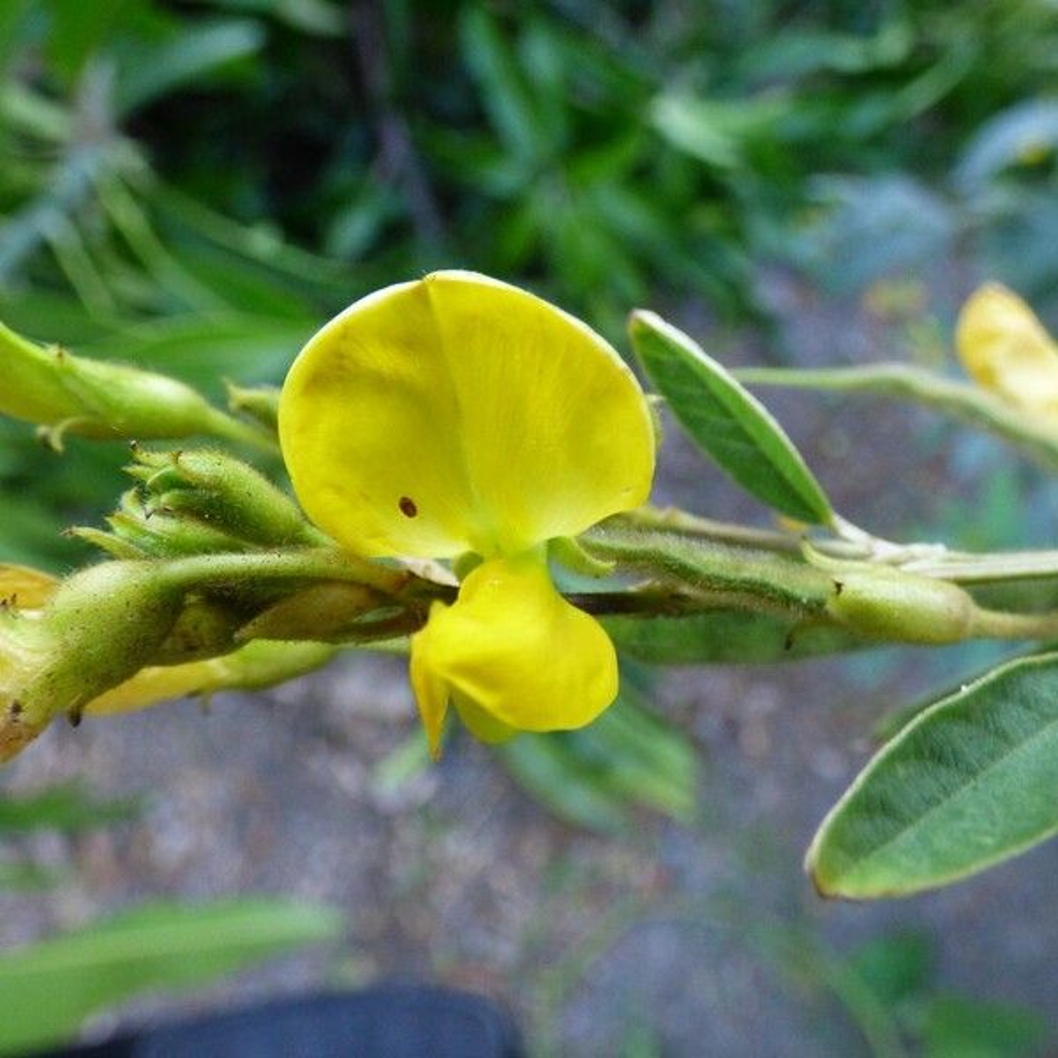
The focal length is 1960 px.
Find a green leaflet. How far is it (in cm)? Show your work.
Location: (727, 420)
Edge pixels: (632, 314), (824, 524)
Span in the image = √((824 - 632)² + (524 - 314)²) = 285 px
Actual span ≈ 1.5 cm
Distance = focal length × actual span / span in the image = 1960 × 1.5 / 285 = 10.3 cm
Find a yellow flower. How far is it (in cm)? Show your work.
Location: (473, 480)
Edge pixels: (413, 283), (551, 727)
Span in the image = √((551 - 413)² + (727 - 283)²) = 465 px
Actual span ≈ 2.0 cm
Distance = focal length × actual span / span in the image = 1960 × 2.0 / 465 = 8.4 cm
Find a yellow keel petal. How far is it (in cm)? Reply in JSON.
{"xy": [514, 655], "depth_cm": 8.2}
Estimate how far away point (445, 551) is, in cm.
9.0
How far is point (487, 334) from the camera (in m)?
0.082
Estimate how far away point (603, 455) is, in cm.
8.4
